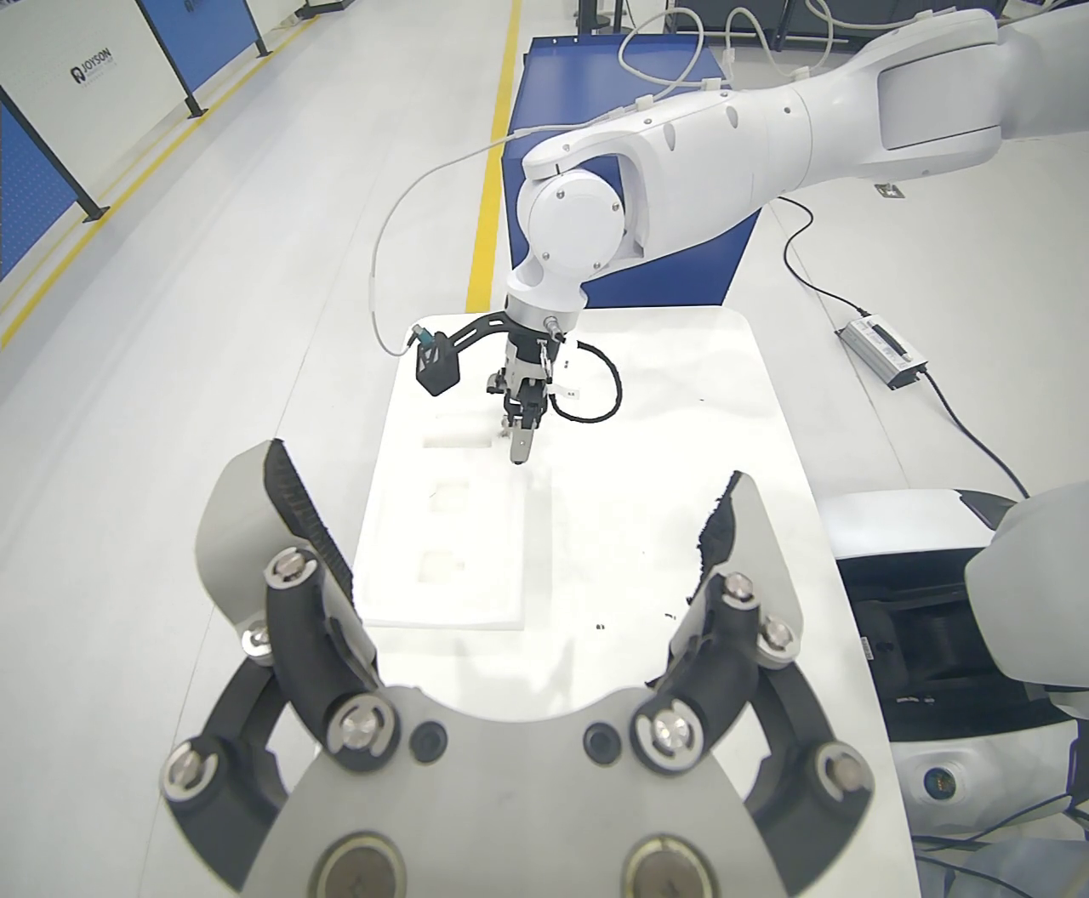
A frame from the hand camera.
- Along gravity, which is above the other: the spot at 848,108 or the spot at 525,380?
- It's the spot at 848,108.
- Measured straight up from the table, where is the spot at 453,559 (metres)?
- Its height is 0.032 meters.
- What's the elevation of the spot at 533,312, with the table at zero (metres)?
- It's 0.246 meters up.
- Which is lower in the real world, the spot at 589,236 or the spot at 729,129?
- It's the spot at 589,236.
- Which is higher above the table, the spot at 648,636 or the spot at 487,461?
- The spot at 487,461 is higher.
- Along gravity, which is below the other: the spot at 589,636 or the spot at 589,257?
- It's the spot at 589,636.
